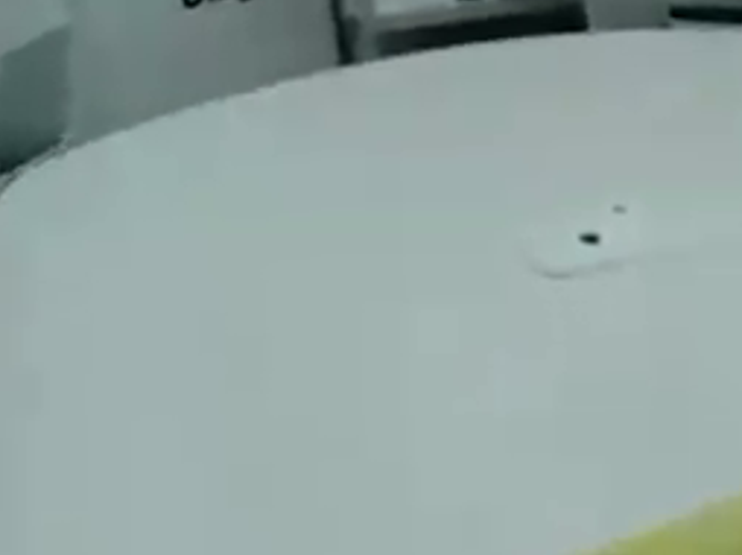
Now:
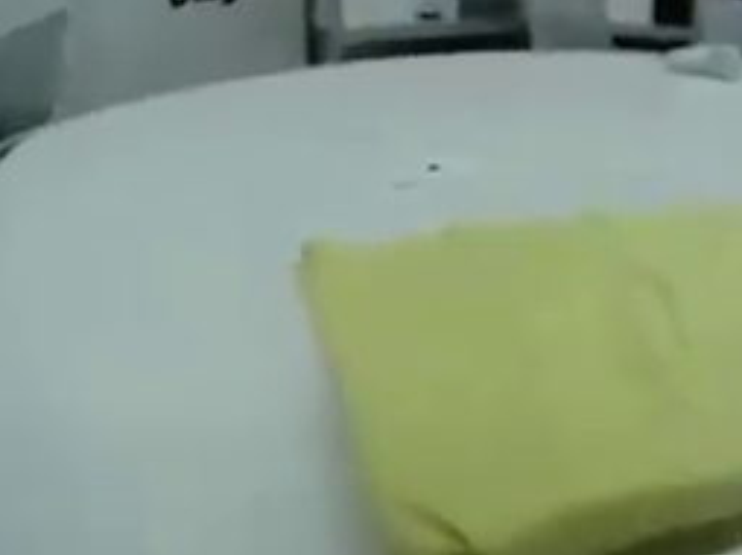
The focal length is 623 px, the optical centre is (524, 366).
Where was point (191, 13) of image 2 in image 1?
[207, 12]
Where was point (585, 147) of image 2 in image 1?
out of view
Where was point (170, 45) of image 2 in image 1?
[188, 48]
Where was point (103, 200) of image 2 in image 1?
[76, 304]
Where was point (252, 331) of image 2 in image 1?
out of view
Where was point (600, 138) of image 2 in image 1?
out of view
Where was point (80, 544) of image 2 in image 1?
out of view
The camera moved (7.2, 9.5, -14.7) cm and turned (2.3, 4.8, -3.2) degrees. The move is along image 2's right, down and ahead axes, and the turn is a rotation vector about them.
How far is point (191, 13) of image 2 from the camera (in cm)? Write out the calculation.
In image 1: (207, 12)
Lens distortion: too large to triangulate
Estimated depth ≈ 188.5 cm
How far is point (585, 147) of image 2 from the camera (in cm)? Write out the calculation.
In image 1: out of view, so can't triangulate
Estimated depth ≈ 49.9 cm
